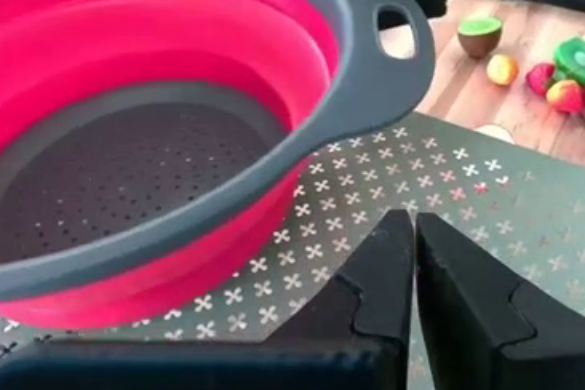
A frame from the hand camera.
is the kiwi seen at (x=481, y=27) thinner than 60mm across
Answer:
yes
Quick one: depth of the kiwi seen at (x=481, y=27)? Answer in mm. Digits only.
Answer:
553
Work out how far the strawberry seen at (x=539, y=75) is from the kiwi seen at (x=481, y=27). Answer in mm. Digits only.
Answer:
86
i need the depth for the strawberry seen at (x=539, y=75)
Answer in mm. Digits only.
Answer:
508
